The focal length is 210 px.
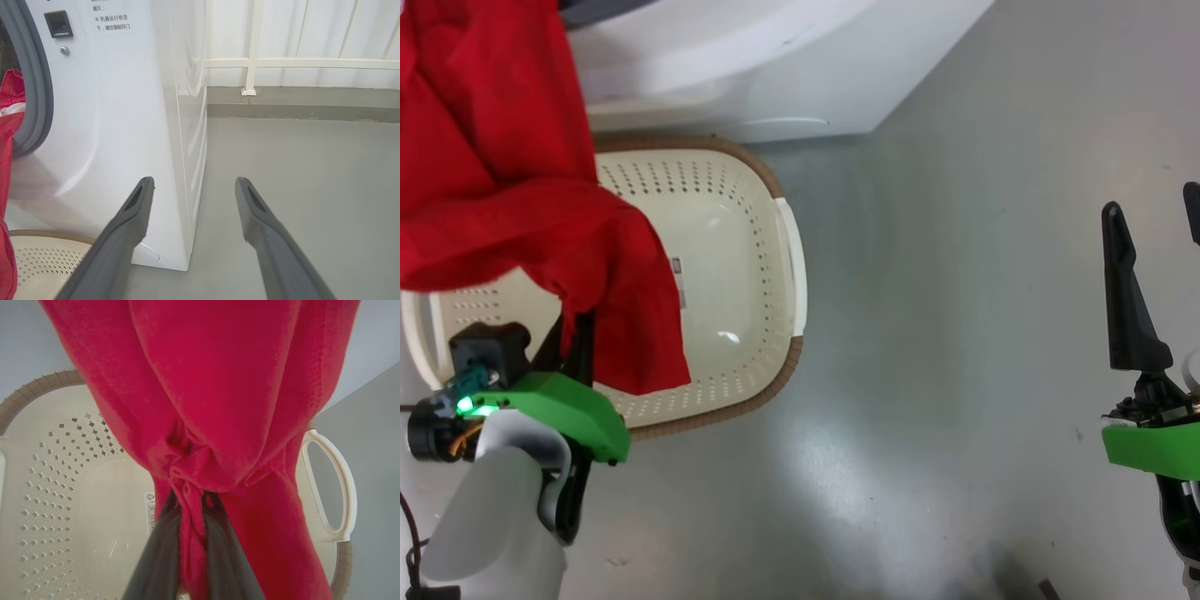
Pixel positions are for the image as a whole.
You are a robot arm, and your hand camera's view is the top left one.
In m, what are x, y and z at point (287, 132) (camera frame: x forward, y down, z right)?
(0.956, -0.081, 0.391)

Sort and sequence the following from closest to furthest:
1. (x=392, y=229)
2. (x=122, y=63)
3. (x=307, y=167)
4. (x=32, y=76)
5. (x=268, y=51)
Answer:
(x=122, y=63) → (x=32, y=76) → (x=392, y=229) → (x=307, y=167) → (x=268, y=51)

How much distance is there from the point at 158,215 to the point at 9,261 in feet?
0.67

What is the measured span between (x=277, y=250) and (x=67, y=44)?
0.814 ft

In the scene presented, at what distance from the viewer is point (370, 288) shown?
16.13 inches

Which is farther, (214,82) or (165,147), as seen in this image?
(214,82)

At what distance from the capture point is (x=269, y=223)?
0.08m

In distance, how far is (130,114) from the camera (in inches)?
8.49

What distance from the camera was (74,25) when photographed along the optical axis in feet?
0.62

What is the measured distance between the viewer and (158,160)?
24.8 centimetres

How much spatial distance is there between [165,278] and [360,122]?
110.1 centimetres

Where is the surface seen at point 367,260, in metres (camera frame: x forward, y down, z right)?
(0.462, 0.256, 0.389)

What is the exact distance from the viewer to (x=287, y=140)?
2.942ft

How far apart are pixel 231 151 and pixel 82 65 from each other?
682 mm

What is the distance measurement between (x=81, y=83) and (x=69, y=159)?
125 mm

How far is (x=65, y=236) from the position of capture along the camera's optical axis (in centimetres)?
36.9

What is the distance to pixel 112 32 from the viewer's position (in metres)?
0.17

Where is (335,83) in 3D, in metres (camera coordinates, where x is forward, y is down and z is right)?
(1.197, -0.372, 0.753)

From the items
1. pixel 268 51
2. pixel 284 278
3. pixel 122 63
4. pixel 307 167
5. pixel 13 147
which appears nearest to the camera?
pixel 284 278

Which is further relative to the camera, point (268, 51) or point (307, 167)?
point (268, 51)

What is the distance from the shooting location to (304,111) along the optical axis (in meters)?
1.03

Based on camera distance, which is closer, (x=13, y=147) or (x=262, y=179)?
(x=13, y=147)

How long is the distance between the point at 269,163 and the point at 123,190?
605mm
